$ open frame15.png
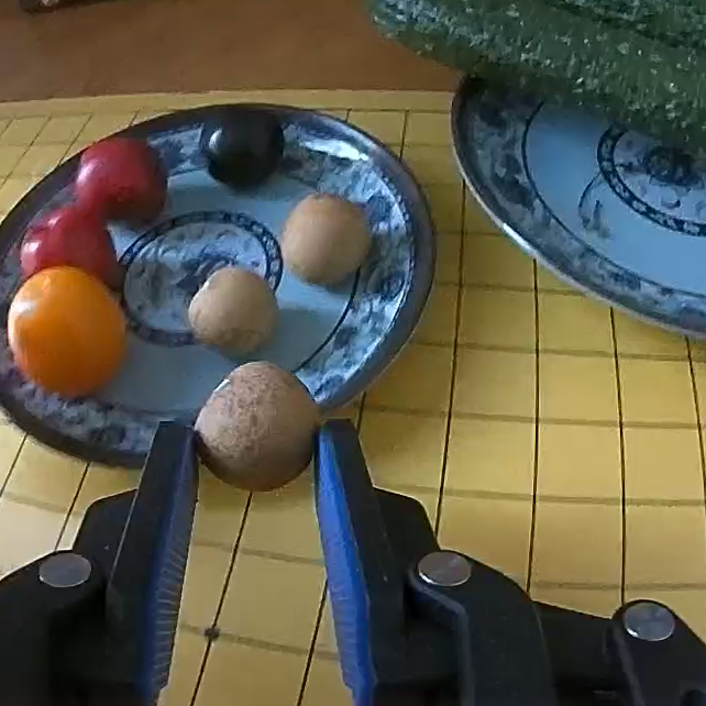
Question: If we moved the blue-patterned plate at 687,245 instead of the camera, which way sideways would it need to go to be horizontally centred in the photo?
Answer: Left

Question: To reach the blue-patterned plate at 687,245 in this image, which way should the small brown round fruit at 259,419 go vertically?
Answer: Up

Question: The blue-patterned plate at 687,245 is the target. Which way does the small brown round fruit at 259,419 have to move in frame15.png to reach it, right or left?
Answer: Right

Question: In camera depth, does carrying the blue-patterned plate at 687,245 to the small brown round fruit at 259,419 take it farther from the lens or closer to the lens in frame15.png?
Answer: Closer

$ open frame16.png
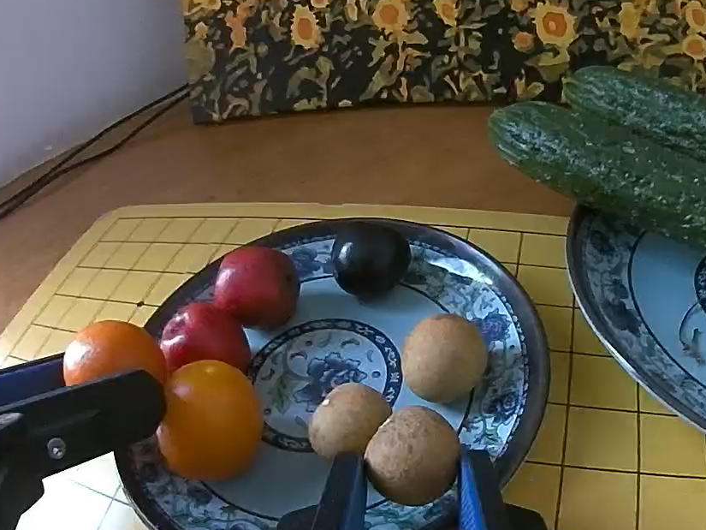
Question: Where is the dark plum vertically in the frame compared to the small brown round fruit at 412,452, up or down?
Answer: Up

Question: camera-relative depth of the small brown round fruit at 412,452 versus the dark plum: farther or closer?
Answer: Closer

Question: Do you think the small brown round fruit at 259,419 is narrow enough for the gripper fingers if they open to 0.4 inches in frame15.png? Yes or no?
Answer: No

